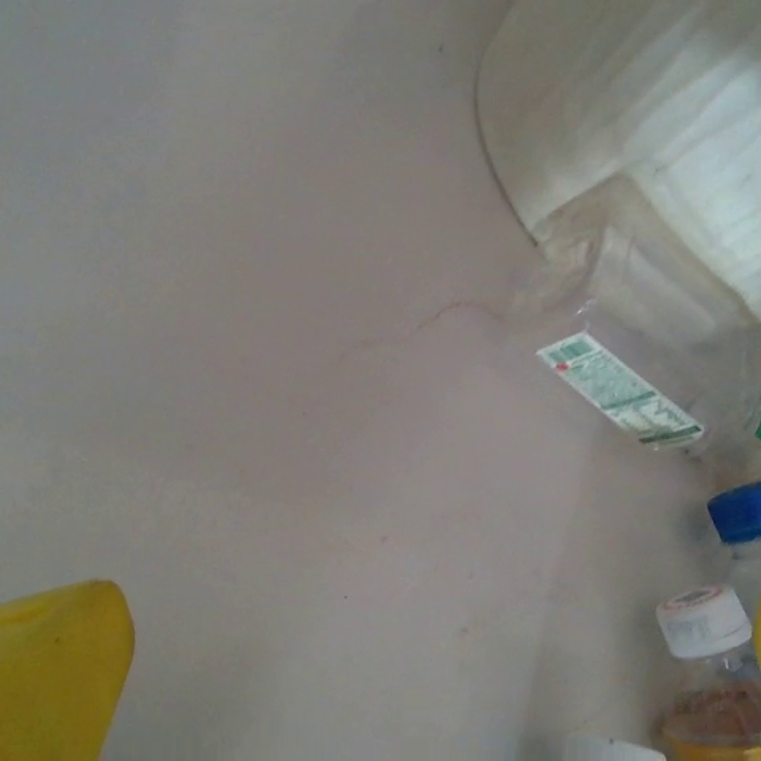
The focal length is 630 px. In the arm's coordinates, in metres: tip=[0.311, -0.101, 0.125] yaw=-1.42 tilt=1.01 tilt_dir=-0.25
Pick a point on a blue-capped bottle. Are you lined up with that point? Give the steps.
Blue-capped bottle: at (755, 514)
Spot straight below the gripper: (244, 644)
Error right in the image ≈ 0.194 m
Error up in the image ≈ 0.050 m
Image right, in the arm's axes = (cos(yaw), sin(yaw)) = (cos(-1.42), sin(-1.42)) = (0.150, -0.989)
Image up, in the arm's axes = (-sin(yaw), cos(yaw)) = (0.989, 0.150)
Move = error right × image right + error up × image up = 0.194 × (0.150, -0.989) + 0.050 × (0.989, 0.150) = (0.079, -0.184) m
Goal = tip + move = (0.311, -0.101) + (0.079, -0.184) = (0.390, -0.285) m
Distance to move = √(0.079² + (-0.184)²) = 0.200 m
Lined up (within 0.02 m)? 0.200 ≥ 0.02, so no
